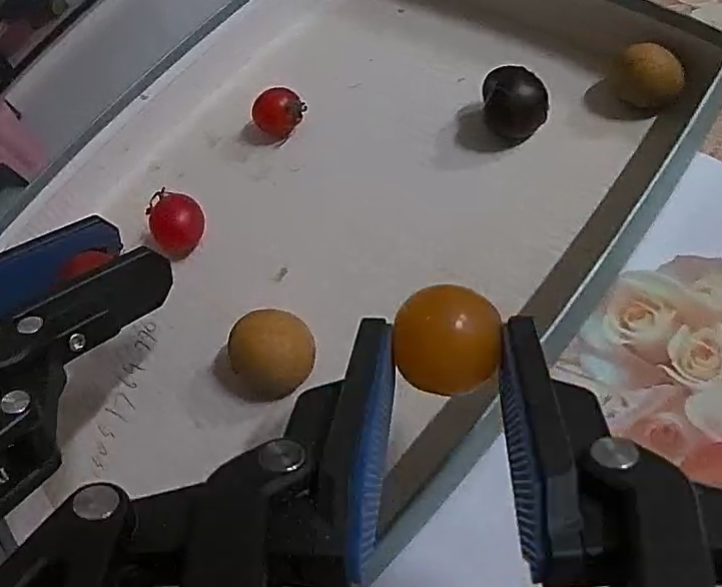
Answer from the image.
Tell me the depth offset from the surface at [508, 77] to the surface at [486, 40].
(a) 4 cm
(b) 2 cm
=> (a)
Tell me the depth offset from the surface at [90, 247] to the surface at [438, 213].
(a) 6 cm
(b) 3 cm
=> (b)
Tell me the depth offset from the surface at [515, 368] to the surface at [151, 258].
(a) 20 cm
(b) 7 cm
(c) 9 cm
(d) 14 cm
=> (b)
